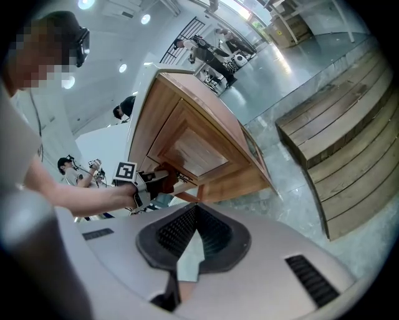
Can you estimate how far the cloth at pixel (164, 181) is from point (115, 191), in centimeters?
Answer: 17.4 cm or so.
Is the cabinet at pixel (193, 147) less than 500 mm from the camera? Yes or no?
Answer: yes
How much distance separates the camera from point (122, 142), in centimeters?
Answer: Depth: 338.0 cm.
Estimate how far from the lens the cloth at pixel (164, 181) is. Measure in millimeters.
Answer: Approximately 348 mm.
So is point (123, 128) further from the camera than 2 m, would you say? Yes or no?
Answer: yes
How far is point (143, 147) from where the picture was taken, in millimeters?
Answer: Looks like 311 mm.
